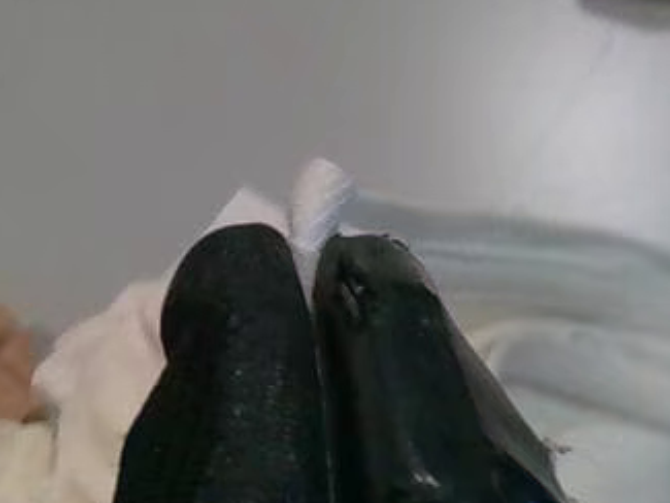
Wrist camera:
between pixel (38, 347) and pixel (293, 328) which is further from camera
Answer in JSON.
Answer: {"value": "pixel (38, 347)"}
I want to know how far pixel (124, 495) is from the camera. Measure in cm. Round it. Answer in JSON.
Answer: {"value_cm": 6}
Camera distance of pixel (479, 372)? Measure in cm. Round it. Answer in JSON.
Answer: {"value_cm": 7}
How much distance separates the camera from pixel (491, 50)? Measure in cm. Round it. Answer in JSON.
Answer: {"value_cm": 37}
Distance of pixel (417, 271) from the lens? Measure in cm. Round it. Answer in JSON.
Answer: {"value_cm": 9}
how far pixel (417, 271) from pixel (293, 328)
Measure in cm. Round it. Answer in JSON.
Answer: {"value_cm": 2}
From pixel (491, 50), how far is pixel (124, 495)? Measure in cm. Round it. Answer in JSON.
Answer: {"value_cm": 34}
